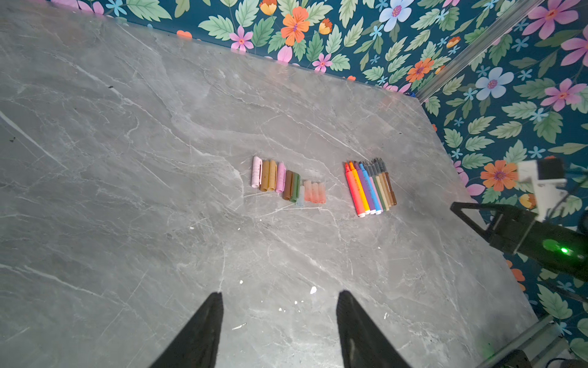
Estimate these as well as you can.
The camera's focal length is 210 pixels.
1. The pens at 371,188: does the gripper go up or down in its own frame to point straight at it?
down
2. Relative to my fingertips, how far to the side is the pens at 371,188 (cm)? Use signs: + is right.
20.8
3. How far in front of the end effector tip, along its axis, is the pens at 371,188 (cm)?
35.4
